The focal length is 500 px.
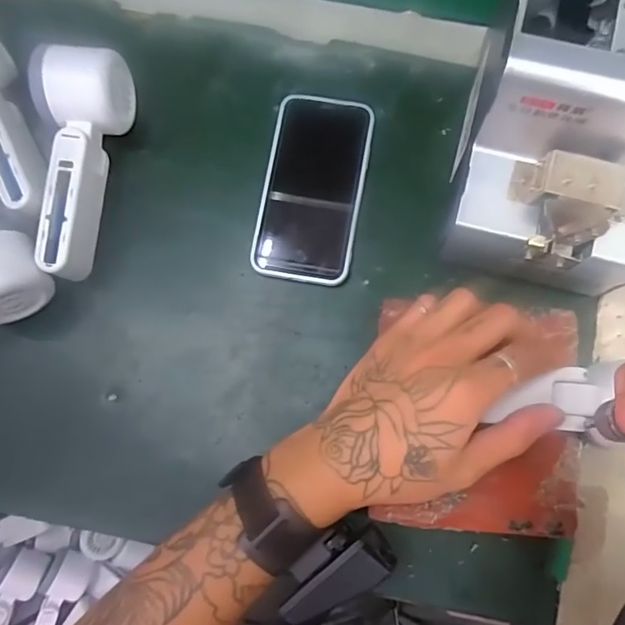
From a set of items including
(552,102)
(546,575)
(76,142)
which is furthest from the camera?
(76,142)

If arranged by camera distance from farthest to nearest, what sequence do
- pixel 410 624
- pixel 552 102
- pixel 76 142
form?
pixel 410 624, pixel 76 142, pixel 552 102

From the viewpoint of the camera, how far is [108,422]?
0.369 meters

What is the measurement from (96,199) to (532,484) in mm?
364

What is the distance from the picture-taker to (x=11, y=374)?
0.374m

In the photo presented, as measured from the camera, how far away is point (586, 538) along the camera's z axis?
0.325 meters

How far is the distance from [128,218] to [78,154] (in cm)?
5.5

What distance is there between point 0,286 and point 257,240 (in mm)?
170

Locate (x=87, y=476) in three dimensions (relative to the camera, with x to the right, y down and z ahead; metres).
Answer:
(-0.157, 0.116, 0.363)

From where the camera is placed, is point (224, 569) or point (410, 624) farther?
point (410, 624)

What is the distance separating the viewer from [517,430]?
273mm

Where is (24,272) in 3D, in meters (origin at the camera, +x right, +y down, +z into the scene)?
(-0.192, -0.026, 0.354)

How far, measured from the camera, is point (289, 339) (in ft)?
1.223

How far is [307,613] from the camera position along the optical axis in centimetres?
29.2

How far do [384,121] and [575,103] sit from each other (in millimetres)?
170

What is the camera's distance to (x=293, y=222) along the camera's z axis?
0.377 metres

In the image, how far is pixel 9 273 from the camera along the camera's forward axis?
1.148 feet

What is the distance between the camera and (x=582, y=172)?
0.270m

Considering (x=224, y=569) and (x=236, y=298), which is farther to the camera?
(x=236, y=298)

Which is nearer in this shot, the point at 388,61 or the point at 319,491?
the point at 319,491

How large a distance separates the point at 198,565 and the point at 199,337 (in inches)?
6.34

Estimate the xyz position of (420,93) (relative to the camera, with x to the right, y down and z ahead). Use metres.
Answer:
(0.086, -0.173, 0.396)

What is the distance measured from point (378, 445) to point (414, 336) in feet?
0.217
